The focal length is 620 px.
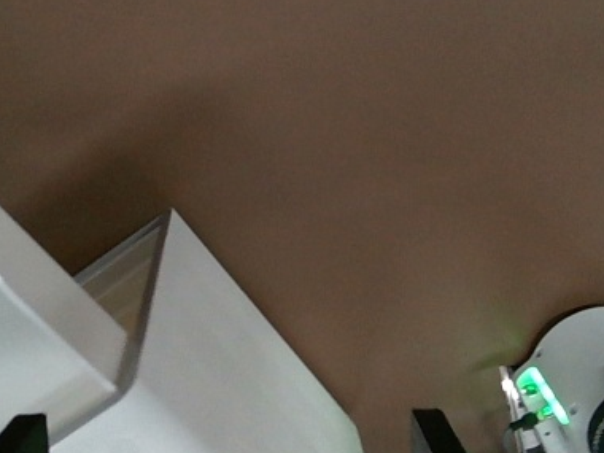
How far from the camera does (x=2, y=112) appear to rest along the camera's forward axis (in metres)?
0.570

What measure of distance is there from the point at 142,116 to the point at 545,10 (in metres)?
0.394

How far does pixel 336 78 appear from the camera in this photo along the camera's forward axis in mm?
586

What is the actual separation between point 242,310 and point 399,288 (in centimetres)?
18.3

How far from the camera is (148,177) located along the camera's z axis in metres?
0.612

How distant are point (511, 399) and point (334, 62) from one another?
460 millimetres

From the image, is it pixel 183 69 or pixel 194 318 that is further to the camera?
pixel 183 69

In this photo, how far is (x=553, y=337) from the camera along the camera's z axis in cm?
71.4

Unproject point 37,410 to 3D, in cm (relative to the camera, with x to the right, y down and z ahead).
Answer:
(-19.1, 13.3, 43.8)

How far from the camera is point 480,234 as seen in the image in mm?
676

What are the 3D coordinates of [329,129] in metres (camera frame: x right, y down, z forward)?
(0.027, -0.096, 0.608)

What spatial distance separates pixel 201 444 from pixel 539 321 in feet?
1.575

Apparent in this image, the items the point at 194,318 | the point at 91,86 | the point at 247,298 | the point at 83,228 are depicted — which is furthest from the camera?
the point at 247,298

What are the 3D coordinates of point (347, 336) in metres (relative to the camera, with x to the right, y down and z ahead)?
(0.051, 0.126, 0.721)

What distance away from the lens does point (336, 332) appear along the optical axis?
718mm

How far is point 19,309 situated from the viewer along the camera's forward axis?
34.4cm

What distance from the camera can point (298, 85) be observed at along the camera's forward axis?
0.585 metres

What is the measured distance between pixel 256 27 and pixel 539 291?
434mm

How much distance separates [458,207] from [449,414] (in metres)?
0.285

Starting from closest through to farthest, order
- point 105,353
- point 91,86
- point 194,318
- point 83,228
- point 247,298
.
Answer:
point 105,353
point 194,318
point 91,86
point 83,228
point 247,298

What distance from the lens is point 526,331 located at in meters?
0.740

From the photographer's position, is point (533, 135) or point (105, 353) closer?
point (105, 353)

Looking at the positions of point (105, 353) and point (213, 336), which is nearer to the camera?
point (105, 353)
